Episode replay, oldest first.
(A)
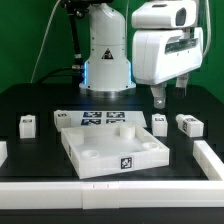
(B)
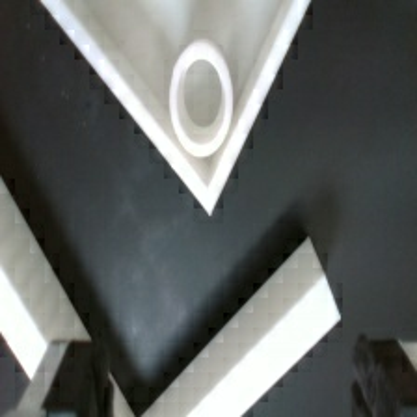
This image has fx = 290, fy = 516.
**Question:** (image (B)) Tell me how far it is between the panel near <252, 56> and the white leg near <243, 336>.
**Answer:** They're about 3.9 inches apart.

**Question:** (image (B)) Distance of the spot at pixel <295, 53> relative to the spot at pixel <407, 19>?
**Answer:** ~2.6 inches

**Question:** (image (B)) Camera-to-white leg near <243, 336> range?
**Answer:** It's 7.5 inches away.

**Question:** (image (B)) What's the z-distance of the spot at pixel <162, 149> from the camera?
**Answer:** I'd estimate 6.0 inches.

